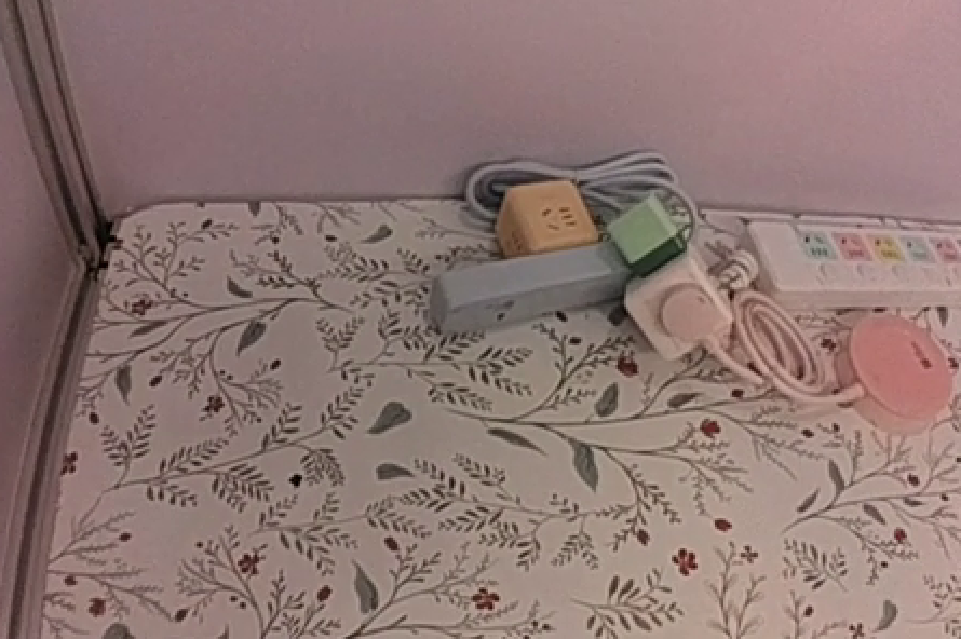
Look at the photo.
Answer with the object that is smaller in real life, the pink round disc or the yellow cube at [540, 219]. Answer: yellow cube
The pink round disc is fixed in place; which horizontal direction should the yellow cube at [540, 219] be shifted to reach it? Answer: right
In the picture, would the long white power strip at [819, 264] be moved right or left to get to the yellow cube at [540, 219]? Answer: left
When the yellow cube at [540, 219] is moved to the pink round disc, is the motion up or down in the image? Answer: down
